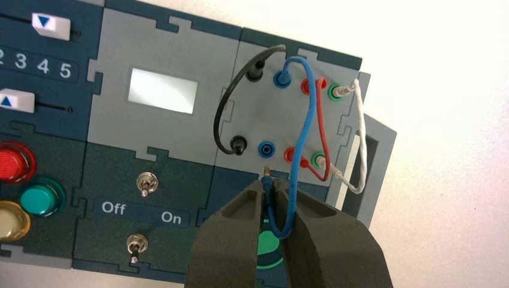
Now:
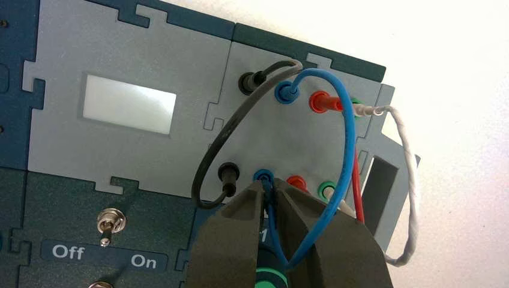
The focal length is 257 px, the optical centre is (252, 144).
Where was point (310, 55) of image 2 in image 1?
[300, 50]
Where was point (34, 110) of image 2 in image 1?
[94, 95]
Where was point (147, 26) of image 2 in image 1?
[177, 32]
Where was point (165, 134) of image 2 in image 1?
[189, 114]
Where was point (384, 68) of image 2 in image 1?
[361, 59]
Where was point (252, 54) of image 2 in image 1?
[255, 51]
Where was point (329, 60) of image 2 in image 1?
[316, 54]
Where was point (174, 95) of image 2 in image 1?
[196, 83]
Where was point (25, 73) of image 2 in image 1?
[89, 68]
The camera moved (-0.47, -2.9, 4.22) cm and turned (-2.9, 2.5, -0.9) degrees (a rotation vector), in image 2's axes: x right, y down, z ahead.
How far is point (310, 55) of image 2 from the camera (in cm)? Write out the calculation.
In image 1: (300, 50)
Lens distortion: small
Without the rotation = (300, 50) rotated by (2.9, -2.5, 0.9) degrees = (291, 36)
Disparity in x = 291 - 310 = -19 px
Pixels from centre = 291 - 252 = 39 px
Depth = (focal length * move right - pixels from centre * move ahead) / disparity = (257 * (-0.47) - 39 * 4.22) / (-19) = (-120.79 - 164.58) / (-19) = -285.37 / (-19) = 15.0 cm
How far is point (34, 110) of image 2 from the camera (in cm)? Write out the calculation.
In image 1: (94, 95)
Lens distortion: small
Without the rotation = (94, 95) rotated by (2.9, -2.5, 0.9) degrees = (77, 77)
Disparity in x = 77 - 34 = 43 px
Pixels from centre = 77 - 252 = -175 px
Depth = (focal length * move right - pixels from centre * move ahead) / disparity = (257 * (-0.47) - (-175) * 4.22) / 43 = (-120.79 - (-738.5)) / 43 = 617.71 / 43 = 14.4 cm
